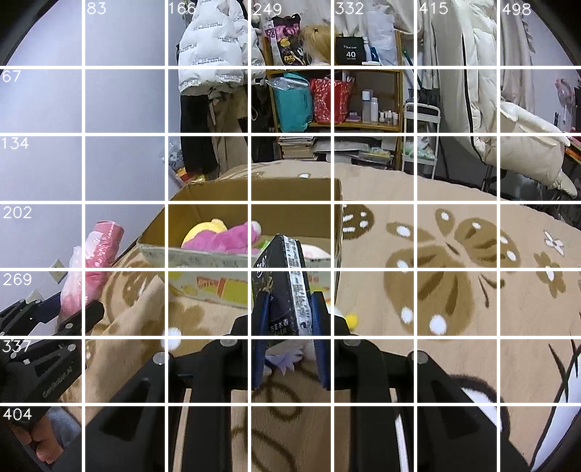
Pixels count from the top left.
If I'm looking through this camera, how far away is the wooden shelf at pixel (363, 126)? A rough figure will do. 102 centimetres
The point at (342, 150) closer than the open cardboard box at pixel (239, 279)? no
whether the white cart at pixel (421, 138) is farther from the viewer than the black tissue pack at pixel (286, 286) yes
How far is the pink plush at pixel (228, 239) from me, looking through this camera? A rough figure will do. 25 centimetres
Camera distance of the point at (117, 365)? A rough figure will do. 20 centimetres
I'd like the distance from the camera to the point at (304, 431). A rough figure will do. 16 centimetres
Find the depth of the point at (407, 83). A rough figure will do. 93 centimetres
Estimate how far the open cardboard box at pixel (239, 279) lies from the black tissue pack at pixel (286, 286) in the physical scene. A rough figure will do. 14 centimetres
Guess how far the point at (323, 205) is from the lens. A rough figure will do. 32 centimetres
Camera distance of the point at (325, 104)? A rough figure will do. 99 centimetres
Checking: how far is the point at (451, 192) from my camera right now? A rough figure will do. 46 centimetres
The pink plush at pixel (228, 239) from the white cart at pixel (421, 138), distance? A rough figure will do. 115 centimetres
